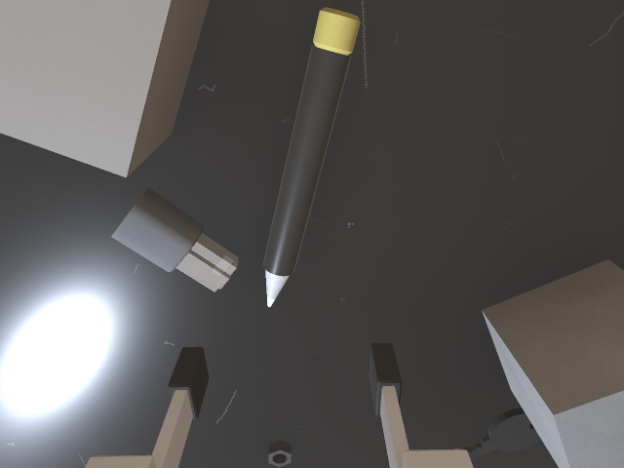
Has the plug at pixel (175, 241) got more than 6cm of space between it and the camera?
A: No B: Yes
Answer: B: Yes
Judging from the image, how far is the nut at pixel (280, 453) from the block at pixel (568, 363)?
A: 12.3cm B: 23.6cm
Answer: A: 12.3cm
Guess how far the point at (94, 434) is from the lens.
A: 17.3cm B: 127.0cm C: 33.7cm D: 65.4cm
Answer: A: 17.3cm
Say how far the plug at pixel (175, 241) is from the point at (275, 38).
A: 6.2cm B: 9.0cm
Answer: A: 6.2cm
Range to the block at pixel (568, 363)?
A: 12.4cm B: 52.8cm C: 25.6cm
Answer: A: 12.4cm
Checking: how far is the pen at pixel (309, 142) from my camera right now?
A: 22.5cm B: 11.3cm C: 44.8cm
Answer: B: 11.3cm
At what distance from the camera does the nut at pixel (280, 453) appear?
A: 18.4cm B: 100.0cm C: 56.9cm D: 32.4cm
Answer: A: 18.4cm
ok so the cube at pixel (96, 75) and the point at (294, 54), which one is further away from the camera in this shot
A: the cube at pixel (96, 75) B: the point at (294, 54)
Answer: B: the point at (294, 54)
